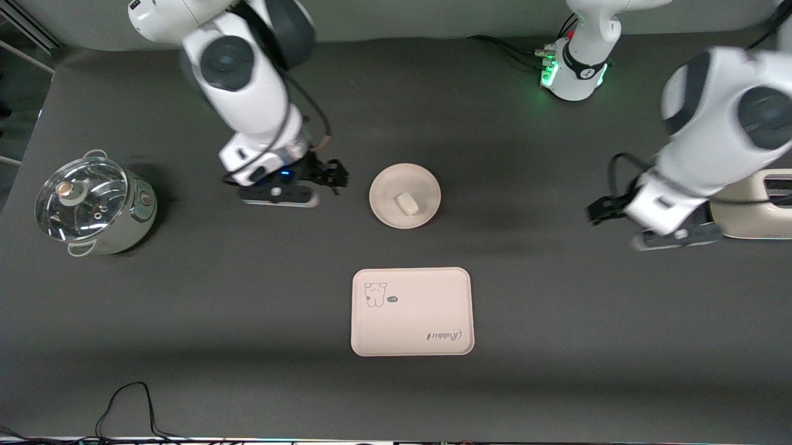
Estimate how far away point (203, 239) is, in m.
1.123
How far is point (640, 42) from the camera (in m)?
1.289
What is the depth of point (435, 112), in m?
1.227
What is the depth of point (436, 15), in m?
1.258
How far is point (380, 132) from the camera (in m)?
1.210
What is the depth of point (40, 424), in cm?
97.8
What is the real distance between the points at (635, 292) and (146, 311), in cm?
126.3
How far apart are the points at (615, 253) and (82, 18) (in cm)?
172.4
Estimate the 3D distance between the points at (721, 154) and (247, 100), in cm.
53.3
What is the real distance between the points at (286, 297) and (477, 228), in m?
0.541
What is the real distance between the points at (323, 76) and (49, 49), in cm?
90.9
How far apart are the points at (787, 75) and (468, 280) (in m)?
0.714
